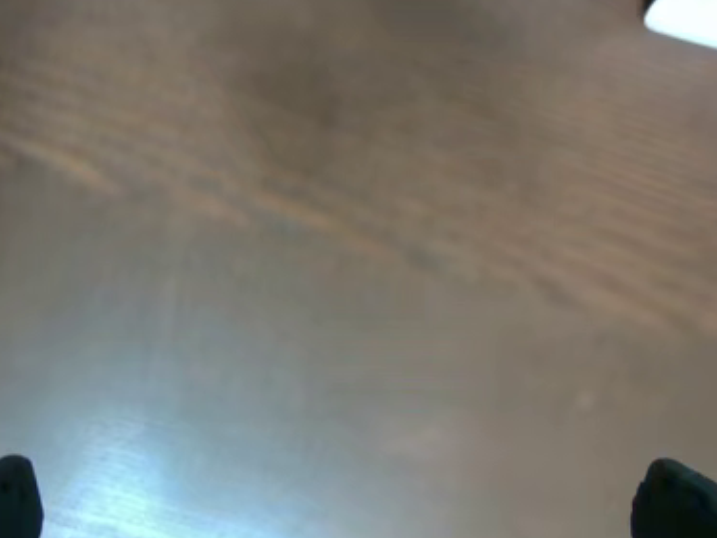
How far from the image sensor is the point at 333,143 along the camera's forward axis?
0.362 metres

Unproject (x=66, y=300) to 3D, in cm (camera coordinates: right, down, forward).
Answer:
(-15.9, 1.7, 33.1)

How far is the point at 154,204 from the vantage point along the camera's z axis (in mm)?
342

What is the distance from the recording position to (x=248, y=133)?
35.3 centimetres

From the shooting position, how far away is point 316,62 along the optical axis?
362mm

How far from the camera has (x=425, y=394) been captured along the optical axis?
366 mm

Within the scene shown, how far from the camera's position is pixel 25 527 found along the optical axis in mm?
95

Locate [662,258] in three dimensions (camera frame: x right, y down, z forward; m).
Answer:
(0.190, -0.007, 0.398)

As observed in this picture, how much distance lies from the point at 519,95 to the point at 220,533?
0.310 m

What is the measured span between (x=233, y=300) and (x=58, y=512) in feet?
0.481

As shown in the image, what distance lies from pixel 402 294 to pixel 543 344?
9.2 cm

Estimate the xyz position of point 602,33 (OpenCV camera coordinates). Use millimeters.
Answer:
(152, -147, 396)

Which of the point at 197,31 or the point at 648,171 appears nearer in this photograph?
the point at 197,31

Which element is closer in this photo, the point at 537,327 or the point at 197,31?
the point at 197,31

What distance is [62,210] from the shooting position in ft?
1.091

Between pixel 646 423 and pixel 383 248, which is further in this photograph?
pixel 646 423

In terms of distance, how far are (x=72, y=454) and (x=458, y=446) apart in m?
0.217

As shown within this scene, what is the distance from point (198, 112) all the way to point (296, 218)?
0.081 meters

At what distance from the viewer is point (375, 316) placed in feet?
1.190

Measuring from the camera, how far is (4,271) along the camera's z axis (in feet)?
1.069

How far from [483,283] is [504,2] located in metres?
0.172
